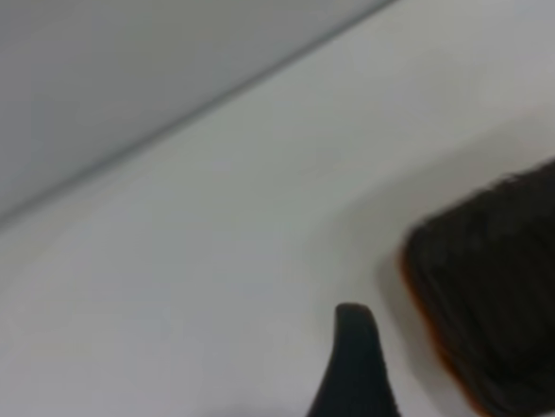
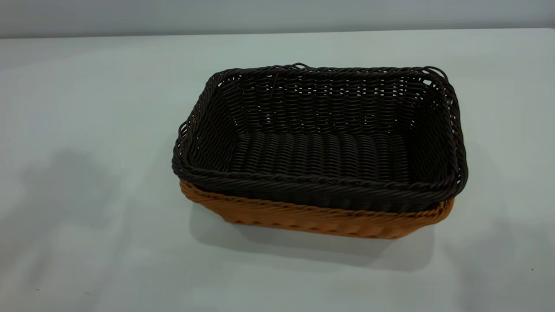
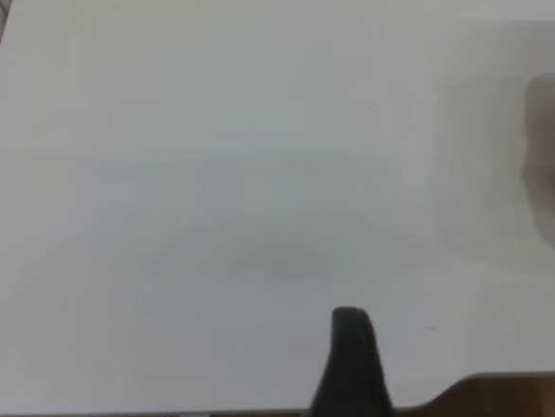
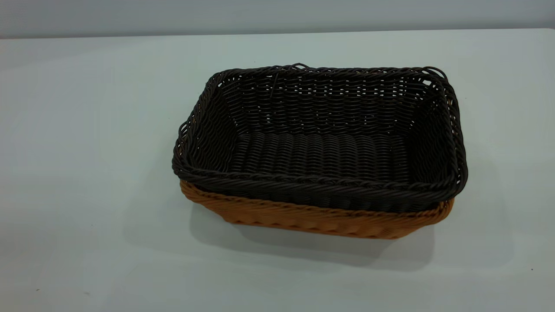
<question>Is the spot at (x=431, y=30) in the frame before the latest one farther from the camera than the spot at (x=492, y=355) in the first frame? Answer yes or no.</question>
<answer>Yes</answer>
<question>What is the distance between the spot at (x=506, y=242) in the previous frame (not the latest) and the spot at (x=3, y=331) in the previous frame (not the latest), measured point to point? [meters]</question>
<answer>~0.434 meters</answer>
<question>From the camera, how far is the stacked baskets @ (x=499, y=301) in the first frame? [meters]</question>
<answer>~0.541 meters</answer>
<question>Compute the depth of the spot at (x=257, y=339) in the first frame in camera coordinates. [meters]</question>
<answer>~0.637 meters</answer>
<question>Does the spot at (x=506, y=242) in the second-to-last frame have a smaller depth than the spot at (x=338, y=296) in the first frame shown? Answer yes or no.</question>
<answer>Yes</answer>
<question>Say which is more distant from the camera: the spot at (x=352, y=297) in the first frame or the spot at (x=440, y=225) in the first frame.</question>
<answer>The spot at (x=352, y=297) in the first frame</answer>
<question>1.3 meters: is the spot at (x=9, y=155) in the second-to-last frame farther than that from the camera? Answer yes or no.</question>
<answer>No</answer>
